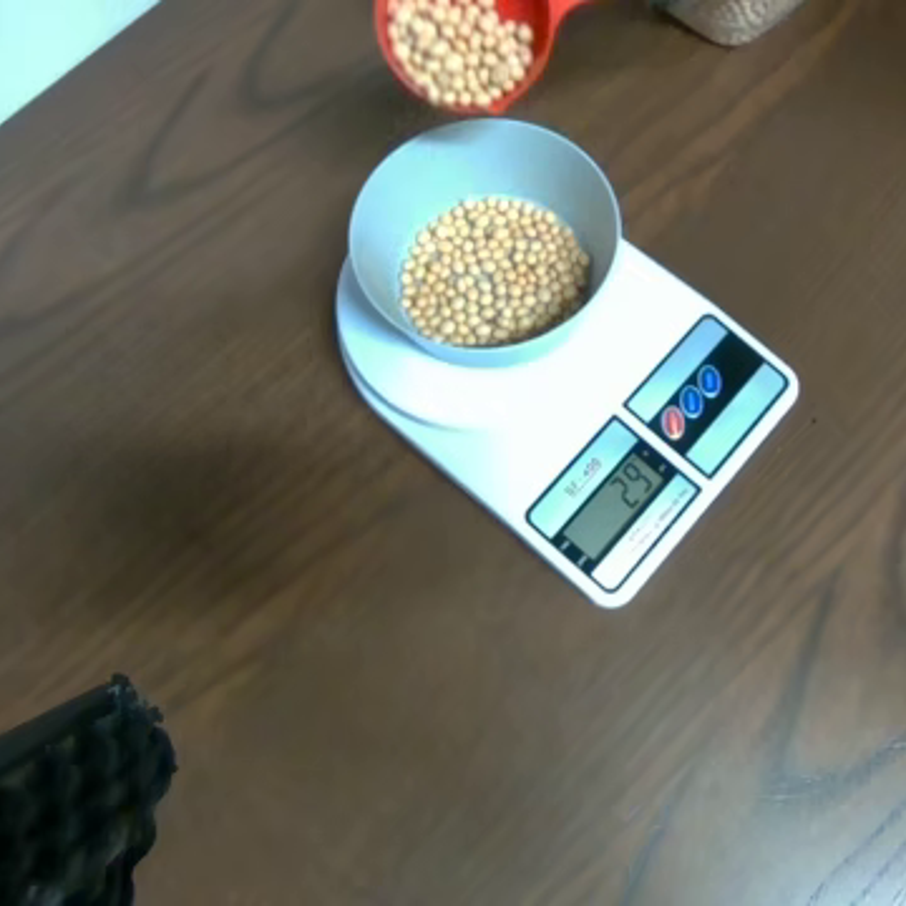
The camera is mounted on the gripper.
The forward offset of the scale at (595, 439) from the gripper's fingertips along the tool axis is 28.8 cm.
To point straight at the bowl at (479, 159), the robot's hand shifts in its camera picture up.
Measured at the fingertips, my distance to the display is 30.0 cm.
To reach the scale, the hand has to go right.
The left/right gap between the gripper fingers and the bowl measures 3.6 cm left.
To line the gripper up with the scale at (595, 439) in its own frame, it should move 2.0 cm right and 9.6 cm down.
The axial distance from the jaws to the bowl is 34.8 cm.
